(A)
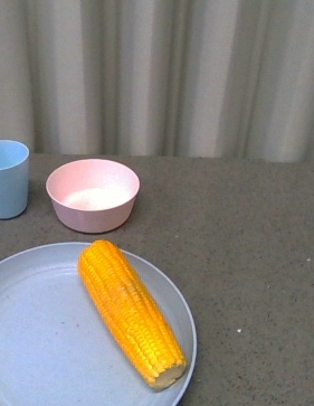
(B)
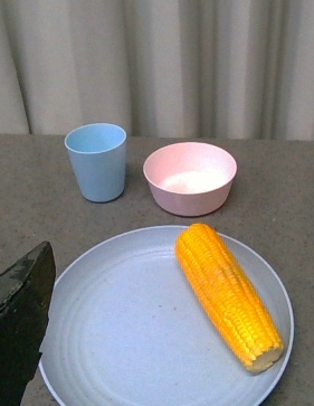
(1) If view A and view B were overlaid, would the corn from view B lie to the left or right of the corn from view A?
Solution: right
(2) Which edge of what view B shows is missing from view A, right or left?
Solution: left
